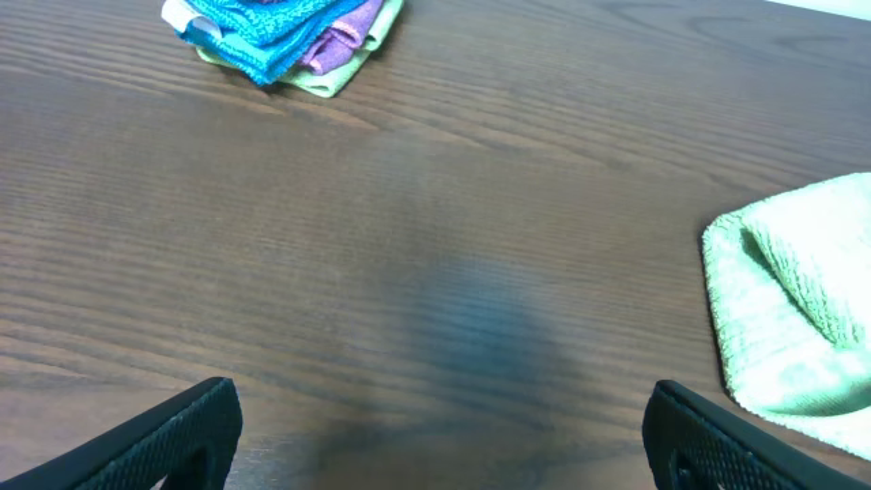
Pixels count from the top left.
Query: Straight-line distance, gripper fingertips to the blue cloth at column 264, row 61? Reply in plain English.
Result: 241 mm in a straight line.
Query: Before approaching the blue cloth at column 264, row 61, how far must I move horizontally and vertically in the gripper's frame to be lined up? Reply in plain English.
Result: It's 103 mm left and 56 mm up in the gripper's frame.
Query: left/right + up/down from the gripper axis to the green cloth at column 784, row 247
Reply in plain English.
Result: Move 204 mm right and 42 mm down.
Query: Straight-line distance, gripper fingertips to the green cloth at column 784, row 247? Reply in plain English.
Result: 263 mm in a straight line.
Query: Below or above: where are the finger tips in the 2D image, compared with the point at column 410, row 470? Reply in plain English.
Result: In the 2D image, the finger tips are above the point at column 410, row 470.
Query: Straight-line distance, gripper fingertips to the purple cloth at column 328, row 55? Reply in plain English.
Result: 266 mm in a straight line.
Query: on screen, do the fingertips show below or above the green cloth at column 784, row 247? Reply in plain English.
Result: In the 2D image, the fingertips are below the green cloth at column 784, row 247.
